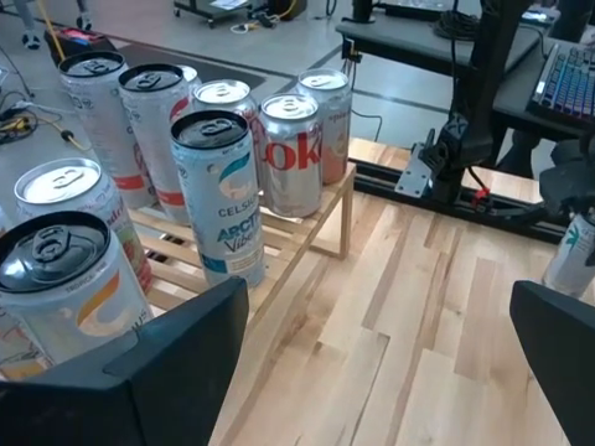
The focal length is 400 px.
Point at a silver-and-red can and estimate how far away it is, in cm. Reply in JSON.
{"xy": [322, 84], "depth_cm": 42.6}
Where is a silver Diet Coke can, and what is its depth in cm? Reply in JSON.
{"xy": [289, 110], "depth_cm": 37.9}
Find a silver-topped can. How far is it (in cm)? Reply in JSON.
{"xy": [212, 140], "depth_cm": 27.6}
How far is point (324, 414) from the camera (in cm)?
45.7
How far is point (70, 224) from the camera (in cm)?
20.8
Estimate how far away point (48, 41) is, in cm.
259.9
